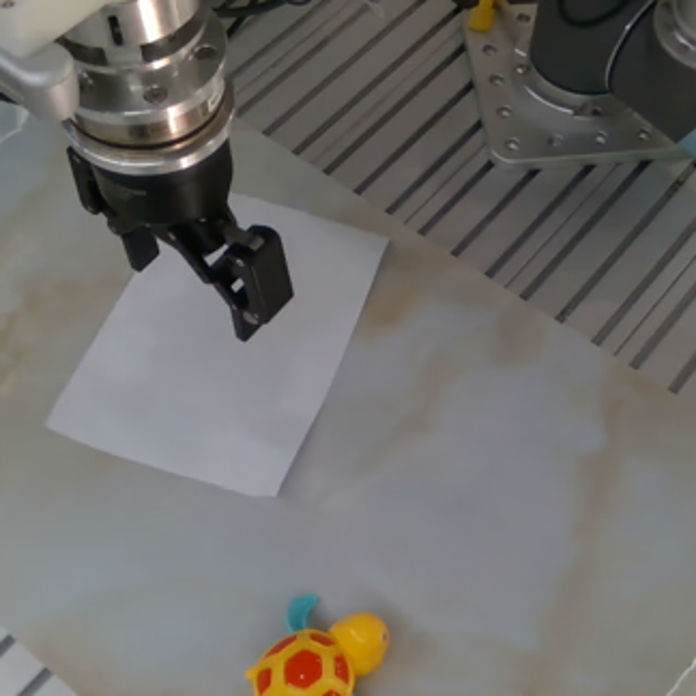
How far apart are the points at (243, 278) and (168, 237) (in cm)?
5.0
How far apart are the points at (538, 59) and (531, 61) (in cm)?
1.9
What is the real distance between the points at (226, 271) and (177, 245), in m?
0.033
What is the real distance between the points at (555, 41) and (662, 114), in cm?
13.6
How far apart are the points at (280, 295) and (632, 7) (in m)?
0.509
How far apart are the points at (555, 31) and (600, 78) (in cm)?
6.4
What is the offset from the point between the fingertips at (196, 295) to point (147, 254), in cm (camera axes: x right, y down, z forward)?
-3.4, -2.8, 0.6
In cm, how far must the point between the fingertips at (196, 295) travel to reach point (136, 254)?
4.7
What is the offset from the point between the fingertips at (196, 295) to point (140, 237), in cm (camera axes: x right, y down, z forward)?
-3.4, -3.7, -1.0
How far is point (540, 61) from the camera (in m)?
0.996
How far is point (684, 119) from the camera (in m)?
0.883
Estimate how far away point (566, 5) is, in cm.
92.0
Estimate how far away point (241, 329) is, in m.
0.619
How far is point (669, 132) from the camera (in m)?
0.912
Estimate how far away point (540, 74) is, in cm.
100.7
